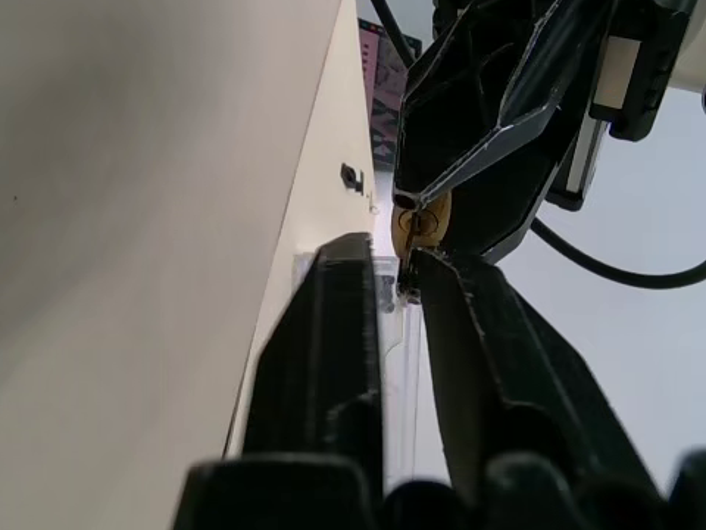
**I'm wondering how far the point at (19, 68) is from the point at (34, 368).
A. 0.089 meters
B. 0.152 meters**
A

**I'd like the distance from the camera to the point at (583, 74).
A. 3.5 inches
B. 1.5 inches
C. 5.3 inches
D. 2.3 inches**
C

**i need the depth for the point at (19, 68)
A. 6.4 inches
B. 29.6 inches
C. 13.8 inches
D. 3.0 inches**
A

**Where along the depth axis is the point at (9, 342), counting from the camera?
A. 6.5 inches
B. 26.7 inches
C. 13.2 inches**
A

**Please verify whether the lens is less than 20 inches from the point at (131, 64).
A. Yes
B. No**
A

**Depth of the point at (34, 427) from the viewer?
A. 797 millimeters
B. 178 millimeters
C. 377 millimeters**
B

